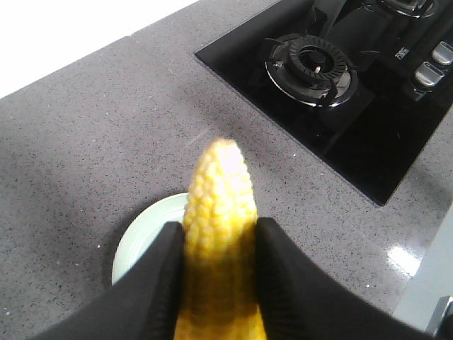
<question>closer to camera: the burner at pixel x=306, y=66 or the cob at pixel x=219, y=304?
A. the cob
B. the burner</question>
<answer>A</answer>
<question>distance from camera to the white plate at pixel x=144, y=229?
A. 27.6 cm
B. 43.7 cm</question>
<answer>B</answer>
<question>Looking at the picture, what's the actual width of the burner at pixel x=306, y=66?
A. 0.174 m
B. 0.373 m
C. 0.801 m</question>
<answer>A</answer>
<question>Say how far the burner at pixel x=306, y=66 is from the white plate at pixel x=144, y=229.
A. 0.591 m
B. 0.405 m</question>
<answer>B</answer>
